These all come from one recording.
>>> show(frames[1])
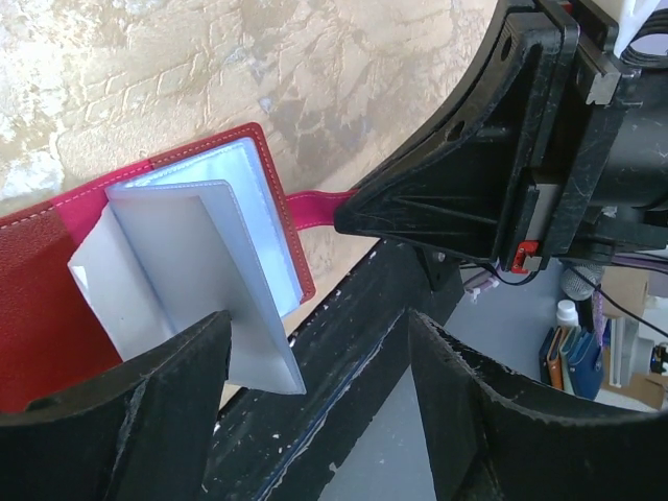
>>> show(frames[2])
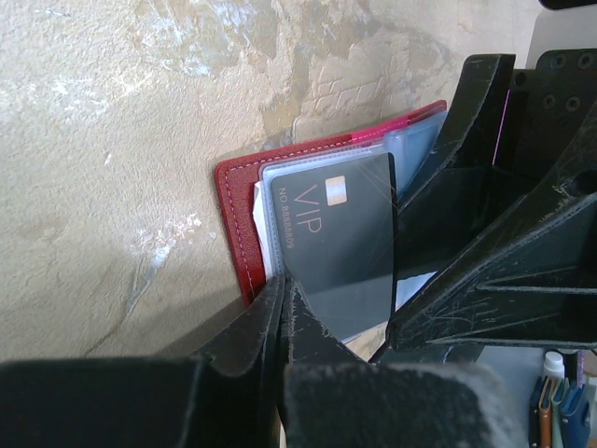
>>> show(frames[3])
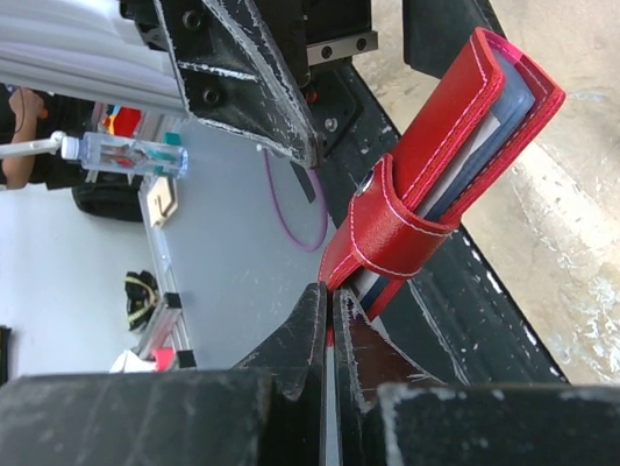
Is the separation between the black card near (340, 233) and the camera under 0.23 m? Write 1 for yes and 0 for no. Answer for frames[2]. 1
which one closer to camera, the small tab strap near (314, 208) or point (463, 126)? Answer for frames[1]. point (463, 126)
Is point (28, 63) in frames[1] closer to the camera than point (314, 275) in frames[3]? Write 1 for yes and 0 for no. 1
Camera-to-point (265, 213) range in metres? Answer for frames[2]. 0.136
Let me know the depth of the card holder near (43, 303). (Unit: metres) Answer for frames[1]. 0.149
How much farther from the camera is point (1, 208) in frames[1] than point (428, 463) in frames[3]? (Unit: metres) 0.109
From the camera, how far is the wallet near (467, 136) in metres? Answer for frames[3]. 0.104
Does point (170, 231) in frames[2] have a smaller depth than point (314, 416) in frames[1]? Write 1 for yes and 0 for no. 1
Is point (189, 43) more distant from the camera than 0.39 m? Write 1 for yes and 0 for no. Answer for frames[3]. 0
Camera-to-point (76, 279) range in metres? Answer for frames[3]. 2.621
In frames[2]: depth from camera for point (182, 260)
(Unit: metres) 0.122
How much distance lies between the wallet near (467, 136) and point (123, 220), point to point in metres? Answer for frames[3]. 3.082
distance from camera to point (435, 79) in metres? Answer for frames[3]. 0.366
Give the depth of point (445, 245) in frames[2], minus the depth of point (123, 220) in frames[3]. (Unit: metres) -2.765
